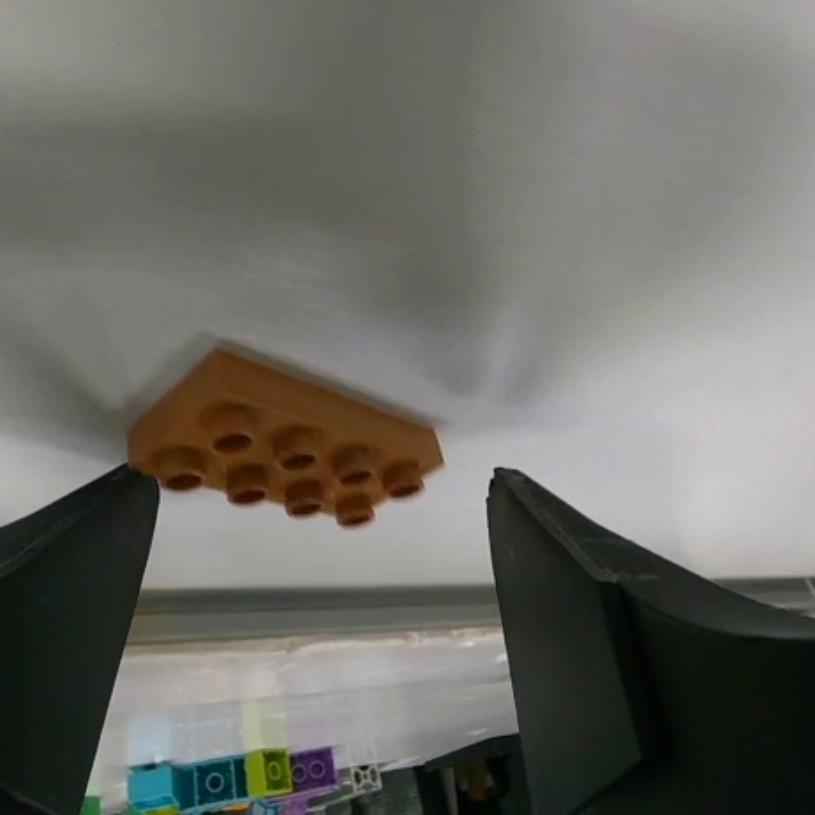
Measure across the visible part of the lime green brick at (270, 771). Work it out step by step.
Physical size ≈ 3.5 cm
Opposite edges: (247, 774), (289, 769)
Apparent size = √((289 - 247)² + (774 - 769)²) = 42 px
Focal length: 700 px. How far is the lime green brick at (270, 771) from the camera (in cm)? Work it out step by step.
Depth = focal length · physical size / apparent size = 700 · 3.5 / 42 = 58.3 cm
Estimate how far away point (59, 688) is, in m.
0.102
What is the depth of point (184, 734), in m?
0.426
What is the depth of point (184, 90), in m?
0.082
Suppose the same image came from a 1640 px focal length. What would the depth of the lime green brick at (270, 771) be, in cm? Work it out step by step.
Depth = focal length · physical size / apparent size = 1640 · 3.5 / 42 = 136.7 cm
